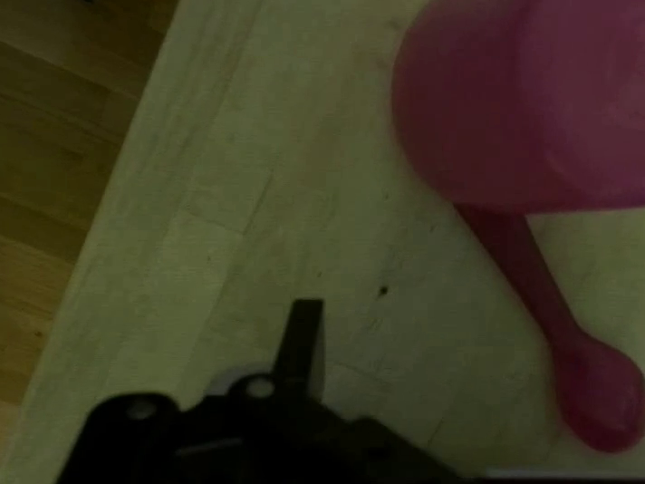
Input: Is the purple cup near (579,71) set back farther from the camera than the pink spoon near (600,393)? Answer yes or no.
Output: no
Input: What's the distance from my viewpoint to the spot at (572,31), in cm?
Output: 12.2cm
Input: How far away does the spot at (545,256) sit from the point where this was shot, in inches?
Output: 9.0in
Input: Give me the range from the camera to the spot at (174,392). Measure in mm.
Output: 232mm
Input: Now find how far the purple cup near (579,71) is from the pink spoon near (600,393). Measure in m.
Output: 0.155m
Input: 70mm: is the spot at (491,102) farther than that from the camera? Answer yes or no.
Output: yes
